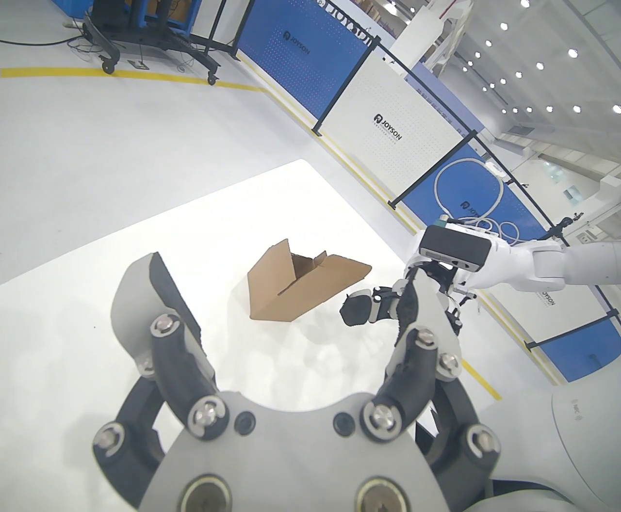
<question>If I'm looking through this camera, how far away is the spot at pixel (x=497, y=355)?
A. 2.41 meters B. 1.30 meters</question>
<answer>A. 2.41 meters</answer>
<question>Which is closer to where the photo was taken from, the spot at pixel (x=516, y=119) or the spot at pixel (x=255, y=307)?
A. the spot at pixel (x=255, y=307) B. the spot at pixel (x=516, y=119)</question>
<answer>A. the spot at pixel (x=255, y=307)</answer>
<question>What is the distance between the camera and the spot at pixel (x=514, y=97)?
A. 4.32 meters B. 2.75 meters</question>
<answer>A. 4.32 meters</answer>
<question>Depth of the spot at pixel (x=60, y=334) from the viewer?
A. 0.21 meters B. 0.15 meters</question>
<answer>A. 0.21 meters</answer>
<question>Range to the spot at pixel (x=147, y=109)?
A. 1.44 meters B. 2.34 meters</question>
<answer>A. 1.44 meters</answer>
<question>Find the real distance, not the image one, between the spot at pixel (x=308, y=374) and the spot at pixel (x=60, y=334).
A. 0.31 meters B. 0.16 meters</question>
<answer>A. 0.31 meters</answer>
